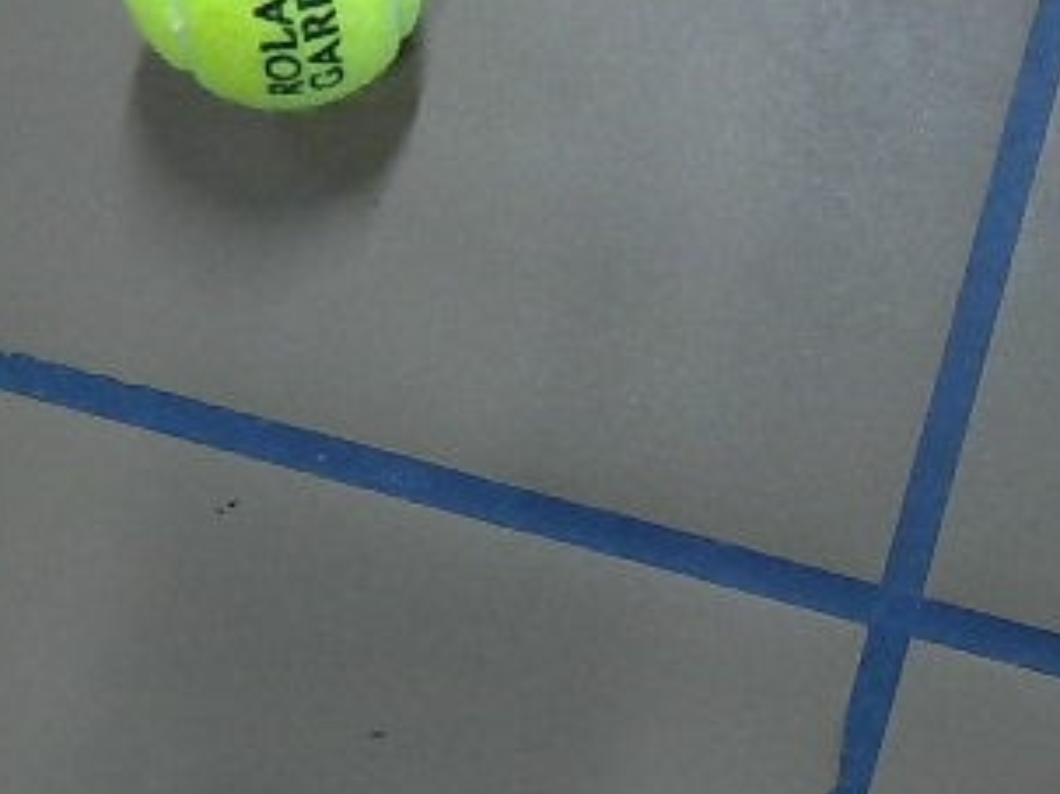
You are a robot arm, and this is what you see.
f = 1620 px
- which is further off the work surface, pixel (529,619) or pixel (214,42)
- It's pixel (214,42).
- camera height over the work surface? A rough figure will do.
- It's 15 inches up.
